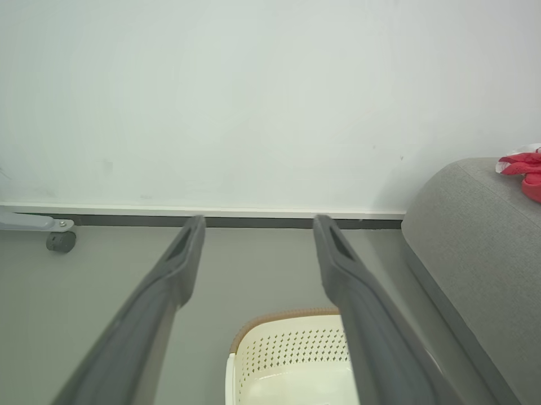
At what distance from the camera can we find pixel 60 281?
1.869ft

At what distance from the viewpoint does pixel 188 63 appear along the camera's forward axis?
1.813ft

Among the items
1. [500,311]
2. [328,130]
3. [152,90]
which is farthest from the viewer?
[328,130]

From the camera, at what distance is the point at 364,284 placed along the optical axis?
8.9 centimetres

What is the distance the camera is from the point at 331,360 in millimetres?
509

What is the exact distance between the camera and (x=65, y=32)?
1.603 ft

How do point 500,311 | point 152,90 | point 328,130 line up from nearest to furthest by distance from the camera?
point 500,311, point 152,90, point 328,130

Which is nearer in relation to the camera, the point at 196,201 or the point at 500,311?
the point at 500,311

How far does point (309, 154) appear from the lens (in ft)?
2.329

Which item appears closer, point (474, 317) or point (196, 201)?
point (474, 317)

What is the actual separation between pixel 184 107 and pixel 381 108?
0.455 metres

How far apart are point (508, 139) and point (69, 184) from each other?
1.171 meters

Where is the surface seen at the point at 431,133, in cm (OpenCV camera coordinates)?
(41.7, -17.8, 72.6)

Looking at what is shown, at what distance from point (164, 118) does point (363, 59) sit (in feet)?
1.473

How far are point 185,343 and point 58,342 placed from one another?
23.6cm

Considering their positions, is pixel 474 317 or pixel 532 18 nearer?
pixel 474 317

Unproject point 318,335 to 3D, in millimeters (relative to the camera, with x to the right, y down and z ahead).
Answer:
(86, 237, 480)

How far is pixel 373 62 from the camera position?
608 mm

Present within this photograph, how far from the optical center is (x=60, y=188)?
65.3cm

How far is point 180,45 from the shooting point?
53.4 cm

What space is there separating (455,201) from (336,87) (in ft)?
1.146

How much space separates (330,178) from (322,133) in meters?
0.133

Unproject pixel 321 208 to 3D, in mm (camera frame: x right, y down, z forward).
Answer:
(149, 20, 807)
